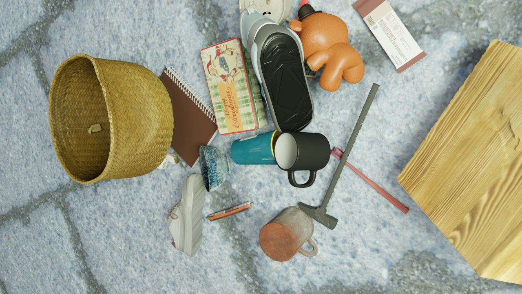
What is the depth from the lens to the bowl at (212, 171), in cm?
90.1
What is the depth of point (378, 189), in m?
0.747
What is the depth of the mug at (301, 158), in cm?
76.1
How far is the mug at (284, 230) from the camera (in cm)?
82.0
